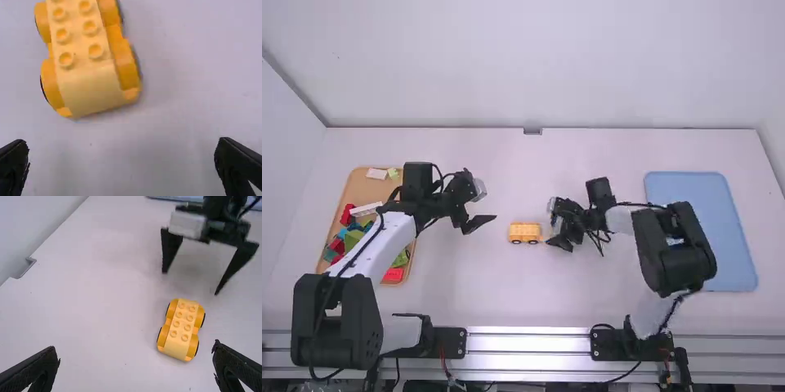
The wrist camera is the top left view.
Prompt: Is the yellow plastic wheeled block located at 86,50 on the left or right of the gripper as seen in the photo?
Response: left

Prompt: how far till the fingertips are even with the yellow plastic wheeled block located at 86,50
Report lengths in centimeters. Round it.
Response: 3 centimeters

